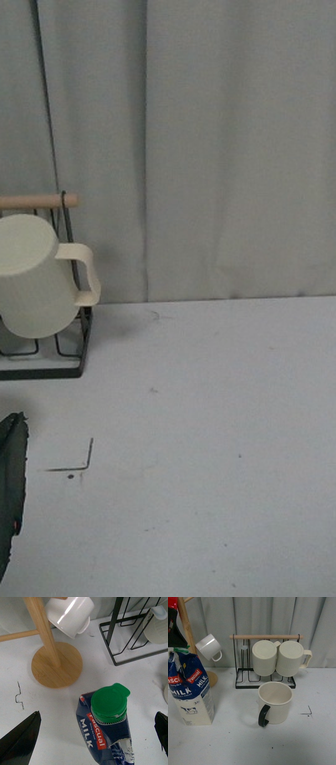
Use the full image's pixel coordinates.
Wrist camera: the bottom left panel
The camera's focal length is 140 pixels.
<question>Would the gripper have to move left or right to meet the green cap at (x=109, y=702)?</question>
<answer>right</answer>
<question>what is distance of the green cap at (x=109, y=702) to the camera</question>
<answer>120 millimetres</answer>
